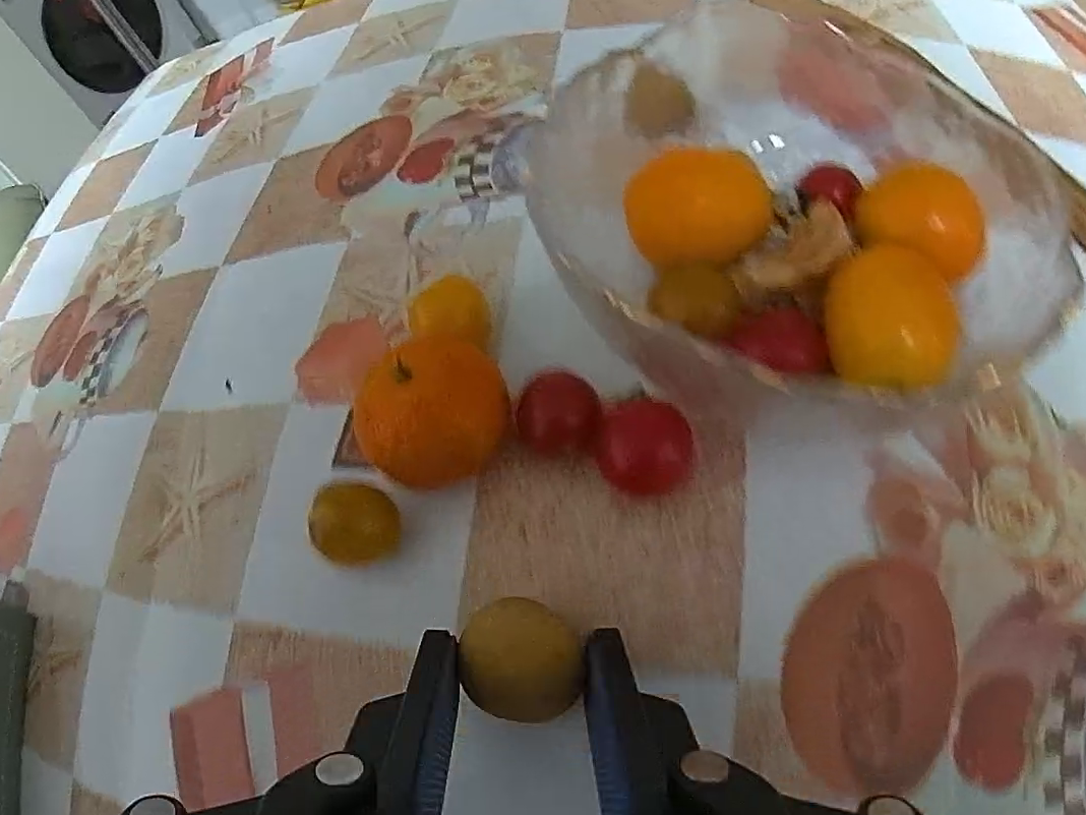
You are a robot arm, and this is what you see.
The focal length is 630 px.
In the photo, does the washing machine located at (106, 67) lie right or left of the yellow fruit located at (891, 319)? left
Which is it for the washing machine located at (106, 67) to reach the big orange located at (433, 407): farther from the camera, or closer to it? closer
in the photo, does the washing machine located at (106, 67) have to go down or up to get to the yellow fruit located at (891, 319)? down
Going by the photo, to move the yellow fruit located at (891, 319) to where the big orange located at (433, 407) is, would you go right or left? left
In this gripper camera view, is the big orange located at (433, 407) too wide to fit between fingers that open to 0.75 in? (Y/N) Y
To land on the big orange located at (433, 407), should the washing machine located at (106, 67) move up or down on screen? down
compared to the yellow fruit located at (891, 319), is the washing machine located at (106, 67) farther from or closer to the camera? farther
